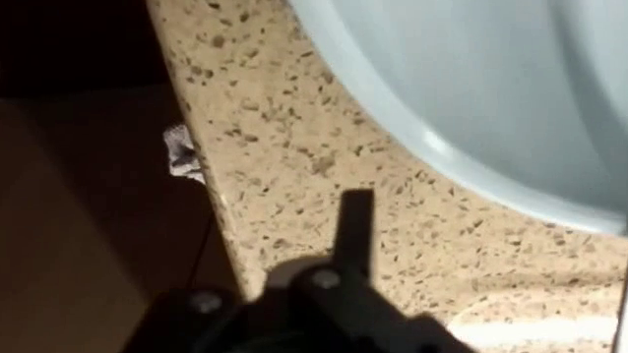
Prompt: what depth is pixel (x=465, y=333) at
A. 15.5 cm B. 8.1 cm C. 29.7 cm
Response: C

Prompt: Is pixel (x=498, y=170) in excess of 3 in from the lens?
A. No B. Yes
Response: B

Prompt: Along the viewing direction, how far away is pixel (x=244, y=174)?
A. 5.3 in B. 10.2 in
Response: B

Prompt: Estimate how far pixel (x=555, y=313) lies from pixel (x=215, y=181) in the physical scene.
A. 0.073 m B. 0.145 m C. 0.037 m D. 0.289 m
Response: B

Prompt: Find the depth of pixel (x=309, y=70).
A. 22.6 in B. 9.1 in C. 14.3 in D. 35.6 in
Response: B

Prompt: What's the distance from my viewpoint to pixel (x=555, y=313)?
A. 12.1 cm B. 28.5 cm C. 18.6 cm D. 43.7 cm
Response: B

